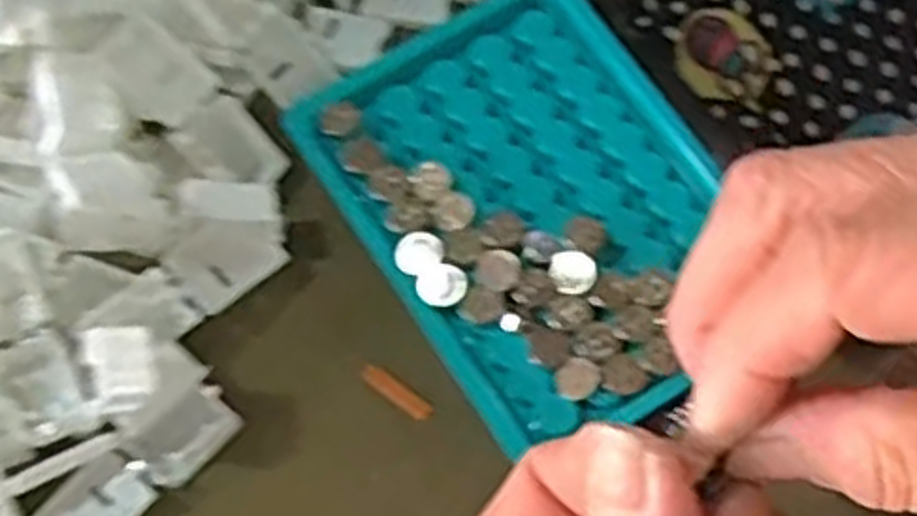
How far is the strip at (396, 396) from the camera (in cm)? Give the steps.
Opposite edges: (363, 367), (431, 416)
Actual size ≈ 2.3 cm
Size in the image = sqrt((431 - 363)^2 + (416 - 367)^2) = 84 px
Focal length ≈ 1150 px
Depth = focal length * actual size / size in the image = 1150 * 2.3 / 84 = 31.5 cm
